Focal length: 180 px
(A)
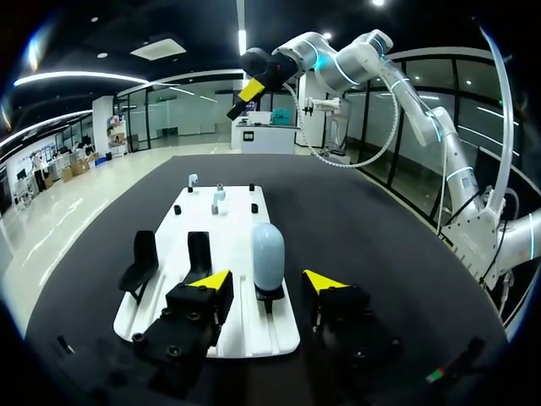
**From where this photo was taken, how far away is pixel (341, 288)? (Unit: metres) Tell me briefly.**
Pixel (341, 288) is at a depth of 0.08 m.

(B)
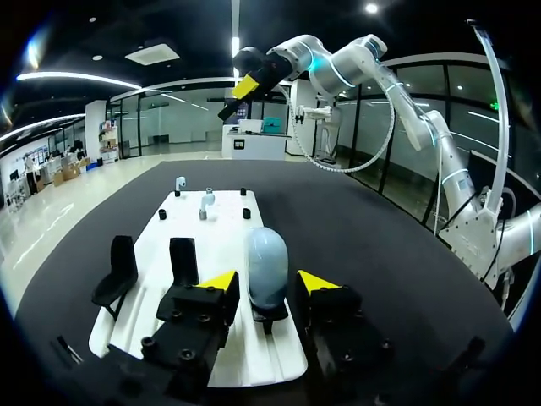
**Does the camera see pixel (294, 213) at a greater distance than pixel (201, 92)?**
No.

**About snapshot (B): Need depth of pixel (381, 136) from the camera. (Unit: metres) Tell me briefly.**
Pixel (381, 136) sits 2.60 m from the camera.

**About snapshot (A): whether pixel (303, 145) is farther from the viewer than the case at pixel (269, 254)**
Yes.

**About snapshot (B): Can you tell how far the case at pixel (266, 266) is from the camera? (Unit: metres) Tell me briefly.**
The depth at the case at pixel (266, 266) is 0.09 m.

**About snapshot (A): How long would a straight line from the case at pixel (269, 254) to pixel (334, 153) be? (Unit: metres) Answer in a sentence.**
A string stretched from the case at pixel (269, 254) to pixel (334, 153) would measure 2.94 m.

